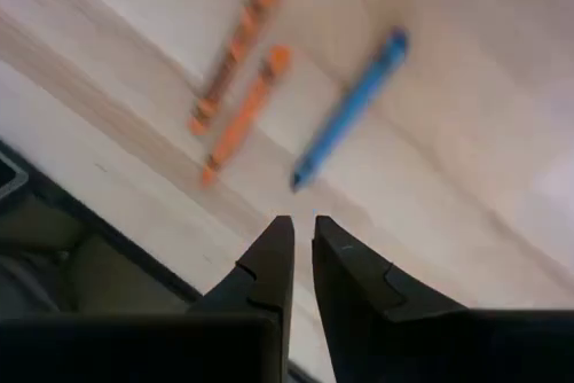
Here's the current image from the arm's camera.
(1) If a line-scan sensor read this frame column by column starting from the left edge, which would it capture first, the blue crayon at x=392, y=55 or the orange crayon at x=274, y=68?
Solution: the orange crayon
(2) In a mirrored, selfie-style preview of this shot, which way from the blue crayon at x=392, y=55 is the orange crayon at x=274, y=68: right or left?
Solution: right
